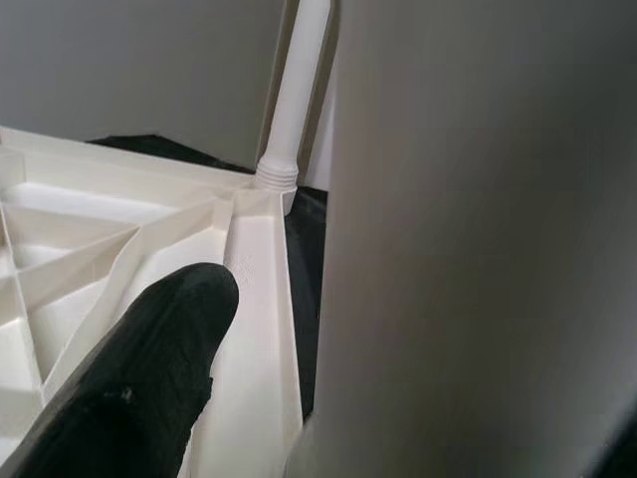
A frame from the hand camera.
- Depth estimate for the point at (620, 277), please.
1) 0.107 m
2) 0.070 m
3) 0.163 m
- 1
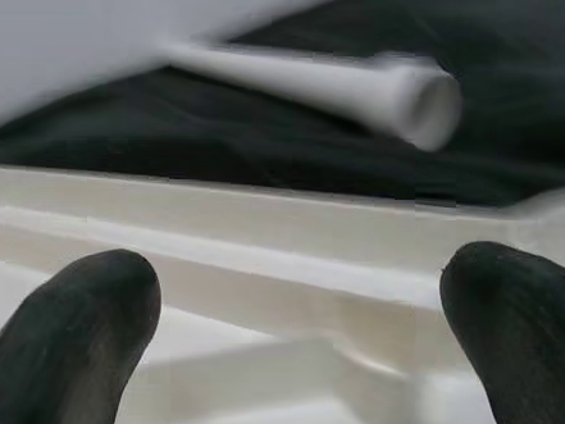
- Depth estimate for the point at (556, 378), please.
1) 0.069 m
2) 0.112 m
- 1
